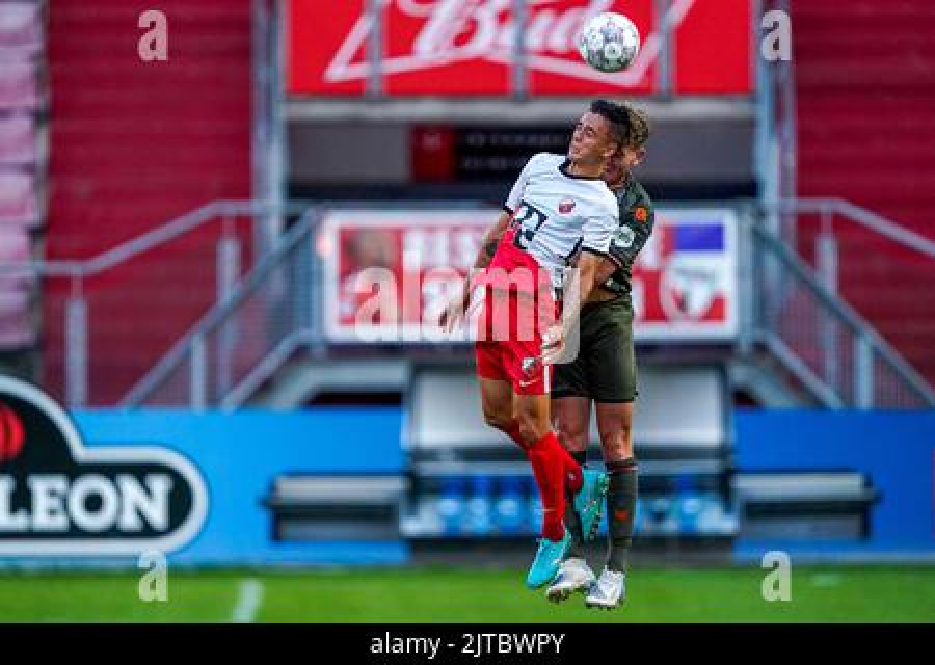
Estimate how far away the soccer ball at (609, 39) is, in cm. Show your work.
Opposite edges: (578, 42), (640, 42)
Actual span ≈ 25.7 cm
Apparent span = 640 - 578 = 62 px
Focal length ≈ 2630 px
Distance = focal length * actual span / apparent span = 2630 * 25.7 / 62 = 1090.2 cm
